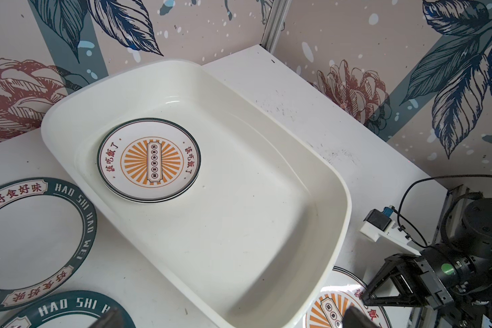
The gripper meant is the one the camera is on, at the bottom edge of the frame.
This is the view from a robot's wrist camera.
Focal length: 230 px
How far do I need to slide sideways to line up with the lettered plate at (17, 240), in cm? Left 30.2 centimetres.
How far away from the viewer does the lettered plate at (17, 240) sit, in cm? About 32.1 centimetres.
